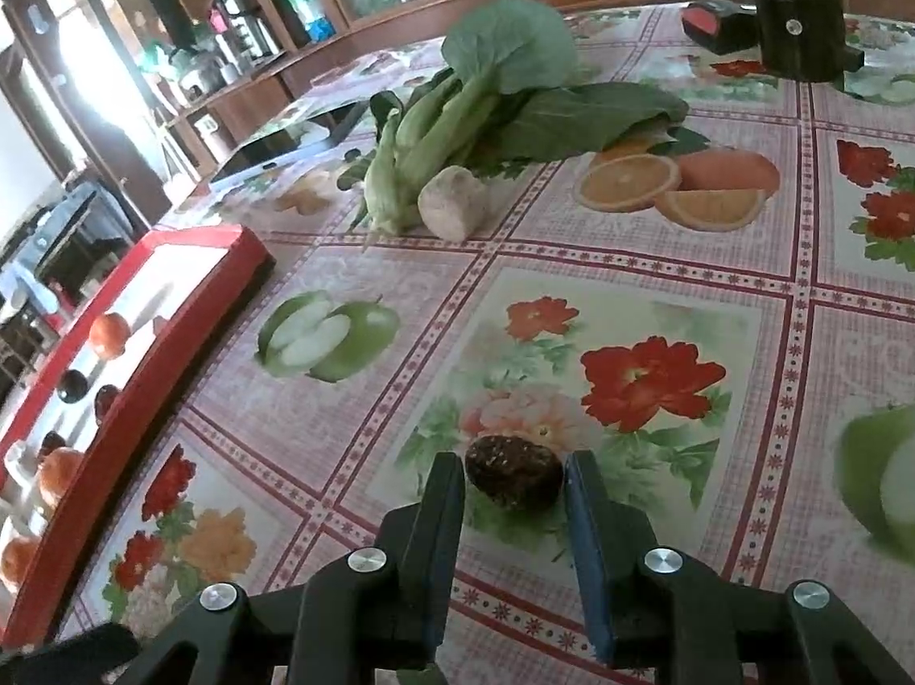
From the camera's viewpoint, the closer of the black pot and the dark brown wrinkled fruit is the dark brown wrinkled fruit.
The span of the pale root from edge to edge is 30 mm.
The pale root sits 200 mm from the camera.
